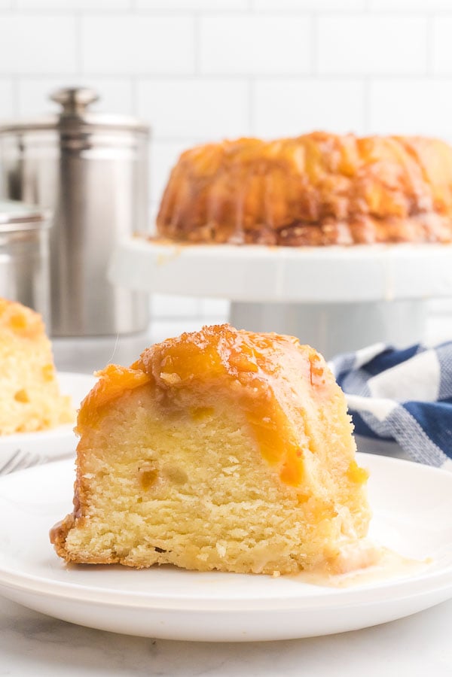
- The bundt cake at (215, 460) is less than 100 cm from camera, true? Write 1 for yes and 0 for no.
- 1
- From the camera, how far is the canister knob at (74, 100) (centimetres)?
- Around 113.9 cm
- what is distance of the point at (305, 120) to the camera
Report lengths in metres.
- Around 1.330 m
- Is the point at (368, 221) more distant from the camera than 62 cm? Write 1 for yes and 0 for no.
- 1
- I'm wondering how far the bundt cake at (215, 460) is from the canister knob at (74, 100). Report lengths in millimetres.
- Around 606 mm
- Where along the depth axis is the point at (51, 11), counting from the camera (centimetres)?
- Around 128.9 cm
